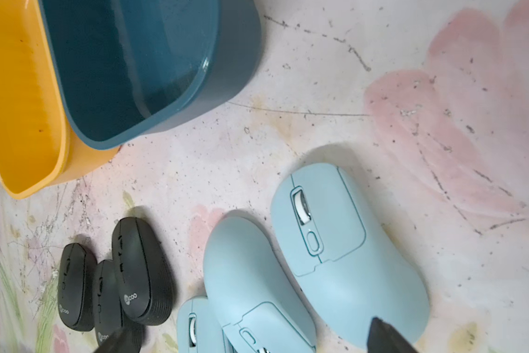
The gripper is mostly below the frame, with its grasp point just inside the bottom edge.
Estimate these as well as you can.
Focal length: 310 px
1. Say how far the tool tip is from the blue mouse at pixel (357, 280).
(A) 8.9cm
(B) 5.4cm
A
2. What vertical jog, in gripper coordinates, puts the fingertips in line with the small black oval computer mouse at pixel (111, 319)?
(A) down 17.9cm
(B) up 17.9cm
A
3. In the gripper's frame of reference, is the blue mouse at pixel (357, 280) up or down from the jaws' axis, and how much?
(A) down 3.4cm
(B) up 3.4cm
A
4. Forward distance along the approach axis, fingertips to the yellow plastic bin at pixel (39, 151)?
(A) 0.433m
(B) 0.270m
B
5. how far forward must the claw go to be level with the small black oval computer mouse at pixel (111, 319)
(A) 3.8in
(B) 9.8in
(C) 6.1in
C
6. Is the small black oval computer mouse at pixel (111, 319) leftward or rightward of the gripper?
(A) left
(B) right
A
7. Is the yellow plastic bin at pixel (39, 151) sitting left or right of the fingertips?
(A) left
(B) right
A
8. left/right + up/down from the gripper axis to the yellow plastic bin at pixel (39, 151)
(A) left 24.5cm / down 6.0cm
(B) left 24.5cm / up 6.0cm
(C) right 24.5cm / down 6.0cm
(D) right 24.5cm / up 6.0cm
A
